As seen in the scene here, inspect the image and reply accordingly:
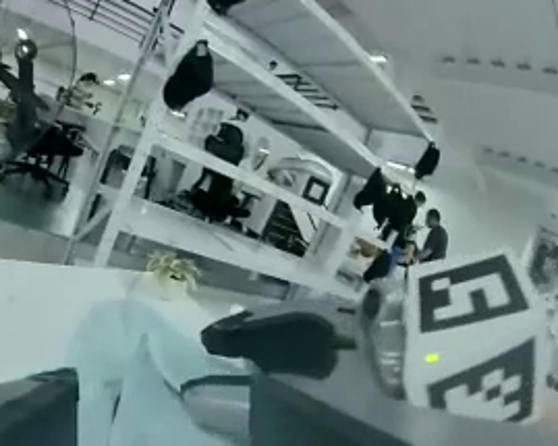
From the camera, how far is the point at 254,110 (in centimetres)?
197.0

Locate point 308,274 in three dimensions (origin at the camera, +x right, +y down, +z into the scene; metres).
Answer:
(0.195, 0.336, 2.117)

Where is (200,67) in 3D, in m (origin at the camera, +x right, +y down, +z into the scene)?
(-0.246, -0.550, 1.014)

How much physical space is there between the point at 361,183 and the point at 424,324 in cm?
267.1

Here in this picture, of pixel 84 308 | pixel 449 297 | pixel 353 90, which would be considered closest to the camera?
pixel 449 297

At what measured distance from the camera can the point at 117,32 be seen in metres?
5.245

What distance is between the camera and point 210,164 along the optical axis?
1.247m

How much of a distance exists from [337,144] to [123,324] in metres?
1.722

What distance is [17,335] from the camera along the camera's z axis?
22.7 centimetres

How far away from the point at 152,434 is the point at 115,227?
3.252ft

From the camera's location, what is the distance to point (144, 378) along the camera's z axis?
0.273 meters

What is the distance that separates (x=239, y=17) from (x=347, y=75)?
730 millimetres

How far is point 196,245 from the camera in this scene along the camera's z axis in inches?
52.81

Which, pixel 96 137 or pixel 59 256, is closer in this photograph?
pixel 59 256

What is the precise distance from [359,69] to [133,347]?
1.865 metres

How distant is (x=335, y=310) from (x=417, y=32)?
330.2cm

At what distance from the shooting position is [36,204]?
168.6cm

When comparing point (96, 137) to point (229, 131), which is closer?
point (96, 137)

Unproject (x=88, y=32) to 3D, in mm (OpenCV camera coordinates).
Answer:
(-3515, -3969, 4891)

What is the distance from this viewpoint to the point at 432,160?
2.275m

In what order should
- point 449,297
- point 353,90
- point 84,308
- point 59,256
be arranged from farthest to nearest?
point 353,90 → point 59,256 → point 84,308 → point 449,297

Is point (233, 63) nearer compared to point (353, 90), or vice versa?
point (233, 63)

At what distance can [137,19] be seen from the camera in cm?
537.7
